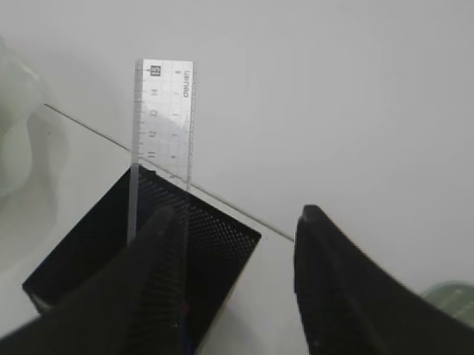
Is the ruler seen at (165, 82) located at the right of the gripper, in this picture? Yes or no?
no
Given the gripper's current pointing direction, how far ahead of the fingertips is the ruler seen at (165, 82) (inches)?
3.7 in
